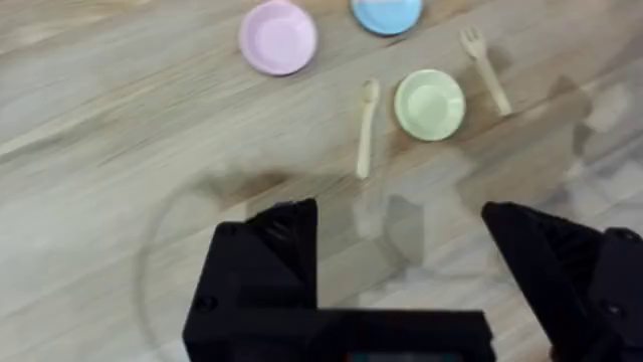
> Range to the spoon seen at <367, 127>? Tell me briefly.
39.9 cm.
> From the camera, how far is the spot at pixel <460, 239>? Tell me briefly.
40.6 cm from the camera.
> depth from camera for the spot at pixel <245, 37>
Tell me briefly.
Close to 38.1 cm.
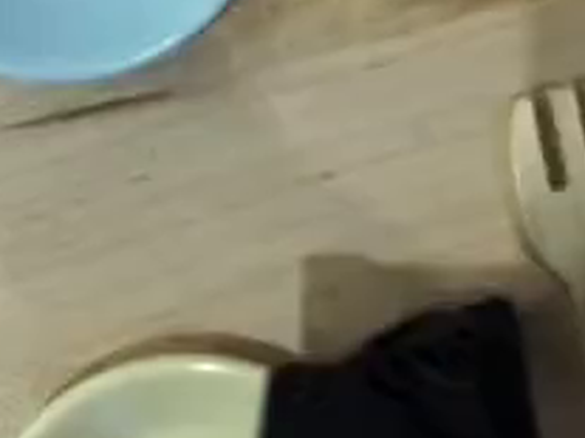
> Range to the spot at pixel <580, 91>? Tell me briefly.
19.5 cm.
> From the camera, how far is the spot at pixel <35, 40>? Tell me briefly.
18.8 cm from the camera.
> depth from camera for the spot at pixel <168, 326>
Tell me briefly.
Close to 20.6 cm.
